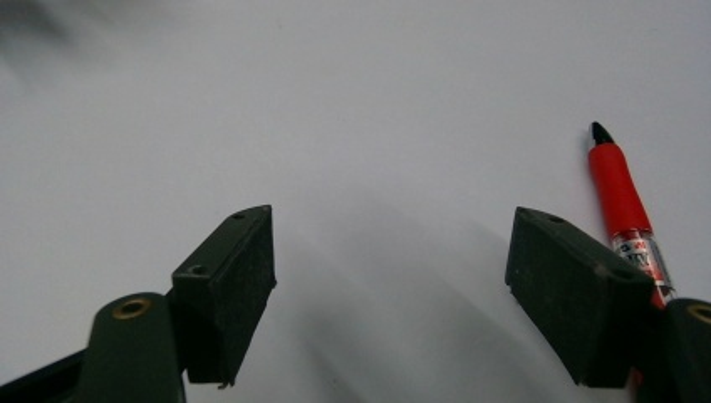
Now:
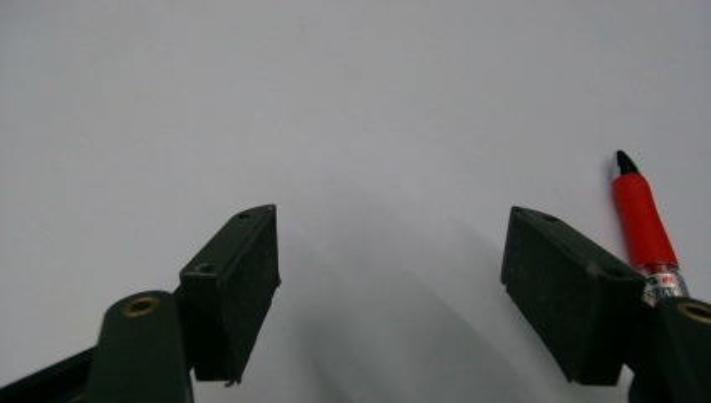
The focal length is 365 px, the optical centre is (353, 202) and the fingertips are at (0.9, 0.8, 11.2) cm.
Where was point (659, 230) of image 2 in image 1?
[634, 198]
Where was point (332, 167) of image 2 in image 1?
[316, 162]
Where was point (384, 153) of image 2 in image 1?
[367, 145]
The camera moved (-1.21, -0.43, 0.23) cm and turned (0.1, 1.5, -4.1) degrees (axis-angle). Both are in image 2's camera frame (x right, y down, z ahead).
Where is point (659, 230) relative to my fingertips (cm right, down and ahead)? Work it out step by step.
In image 1: (634, 198)
Lens distortion: small
Without the rotation = (634, 198) rotated by (-0.1, -1.5, 4.1) degrees = (619, 218)
Shift in x = 619 - 659 = -40 px
Pixels from centre = 619 - 353 = 266 px
Depth = (focal length * move right - pixels from centre * move ahead) / shift = (365 * (-1.21) - 266 * 0.23) / (-40) = (-441.65 - 61.18) / (-40) = -502.83 / (-40) = 12.6 cm
Right of the camera = (x - centre x) * depth / focal length = (659 - 353) * 12.6 / 365 = 10.6 cm
Down from the camera = (y - centre y) * depth / focal length = (230 - 202) * 12.6 / 365 = 1.0 cm
Offset = (right, down, depth) - fingertips = (10.6, 1.0, 12.6) - (0.9, 0.8, 11.2) = (9.7, 0.2, 1.4) cm
Between the fingers? no
